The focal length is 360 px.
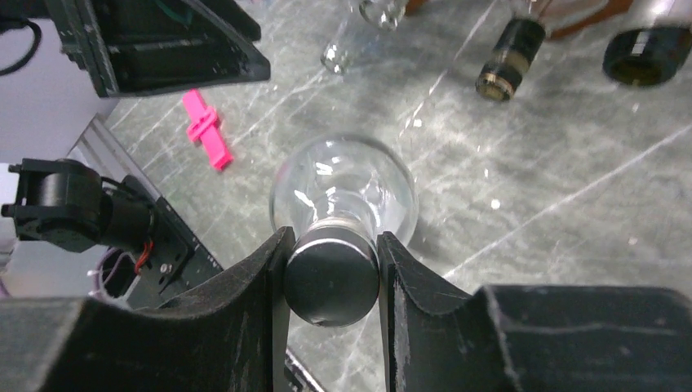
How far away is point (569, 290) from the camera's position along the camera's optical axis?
34mm

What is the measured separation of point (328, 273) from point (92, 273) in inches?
20.74

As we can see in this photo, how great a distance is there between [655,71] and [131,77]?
243 millimetres

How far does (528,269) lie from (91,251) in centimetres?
58.4

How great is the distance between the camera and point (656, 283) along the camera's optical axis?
244 mm

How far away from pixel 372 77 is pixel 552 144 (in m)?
0.20

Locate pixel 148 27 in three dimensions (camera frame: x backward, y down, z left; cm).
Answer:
(-17.2, -8.2, 10.0)

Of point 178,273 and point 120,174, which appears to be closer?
point 178,273

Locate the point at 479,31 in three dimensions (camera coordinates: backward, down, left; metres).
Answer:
(-0.358, -0.166, -0.129)

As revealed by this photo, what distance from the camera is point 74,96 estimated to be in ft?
1.97

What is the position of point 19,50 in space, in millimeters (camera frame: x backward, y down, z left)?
(-521, -214, 493)

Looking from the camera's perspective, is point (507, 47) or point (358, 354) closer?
point (507, 47)

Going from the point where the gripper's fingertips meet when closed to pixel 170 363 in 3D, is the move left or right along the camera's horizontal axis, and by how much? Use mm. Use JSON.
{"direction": "left", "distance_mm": 20}

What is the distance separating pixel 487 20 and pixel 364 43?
0.14 meters

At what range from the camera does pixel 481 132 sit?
32.7cm

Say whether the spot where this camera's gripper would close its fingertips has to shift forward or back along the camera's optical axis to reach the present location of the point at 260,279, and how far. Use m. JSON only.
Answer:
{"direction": "back", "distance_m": 0.058}

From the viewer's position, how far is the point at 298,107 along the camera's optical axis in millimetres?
433

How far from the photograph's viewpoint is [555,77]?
0.31m

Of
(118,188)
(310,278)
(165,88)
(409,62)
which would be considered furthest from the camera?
(118,188)

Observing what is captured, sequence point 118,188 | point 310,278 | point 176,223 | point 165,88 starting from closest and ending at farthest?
point 310,278 < point 165,88 < point 176,223 < point 118,188

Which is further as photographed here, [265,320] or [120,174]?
[120,174]

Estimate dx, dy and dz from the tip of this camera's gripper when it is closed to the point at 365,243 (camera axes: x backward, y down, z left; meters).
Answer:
(0.025, -0.001, -0.010)

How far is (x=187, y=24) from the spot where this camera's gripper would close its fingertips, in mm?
133

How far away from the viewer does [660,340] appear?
0.03 metres

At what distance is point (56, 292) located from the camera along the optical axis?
529 millimetres

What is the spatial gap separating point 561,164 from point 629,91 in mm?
80

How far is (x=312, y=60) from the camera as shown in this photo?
0.45 meters
